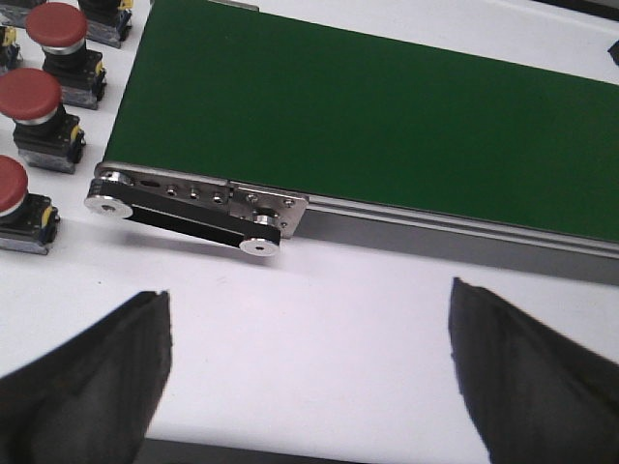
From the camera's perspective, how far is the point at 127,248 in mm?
338

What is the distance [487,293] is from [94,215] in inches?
12.16

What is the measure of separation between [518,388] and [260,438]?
25.3cm

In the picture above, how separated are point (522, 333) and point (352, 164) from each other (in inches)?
9.43

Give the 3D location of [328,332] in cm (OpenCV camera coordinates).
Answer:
(1.3, 8.7, 34.1)

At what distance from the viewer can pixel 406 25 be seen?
49.2 centimetres

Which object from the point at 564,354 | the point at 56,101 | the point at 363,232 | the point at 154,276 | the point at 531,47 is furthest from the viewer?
the point at 531,47

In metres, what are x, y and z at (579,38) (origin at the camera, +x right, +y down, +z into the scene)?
(0.301, -0.193, 0.535)

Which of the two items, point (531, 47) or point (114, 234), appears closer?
point (114, 234)

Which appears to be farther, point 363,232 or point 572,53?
point 572,53

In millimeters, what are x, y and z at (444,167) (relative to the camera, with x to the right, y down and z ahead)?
(95, -30, 336)

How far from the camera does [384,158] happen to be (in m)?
0.329

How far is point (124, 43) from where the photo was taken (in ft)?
1.355

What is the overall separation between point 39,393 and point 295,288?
286 millimetres

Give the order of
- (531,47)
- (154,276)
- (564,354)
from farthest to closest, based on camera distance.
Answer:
(531,47) → (154,276) → (564,354)

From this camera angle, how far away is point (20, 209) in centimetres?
28.0

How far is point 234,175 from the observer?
300 millimetres

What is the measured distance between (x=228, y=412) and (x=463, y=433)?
0.531ft

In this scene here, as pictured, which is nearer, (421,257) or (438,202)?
(438,202)

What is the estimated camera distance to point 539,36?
523 millimetres

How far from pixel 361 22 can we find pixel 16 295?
1.263 feet

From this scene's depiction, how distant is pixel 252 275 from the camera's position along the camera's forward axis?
1.140ft

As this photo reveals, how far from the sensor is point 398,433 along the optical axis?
0.321 m
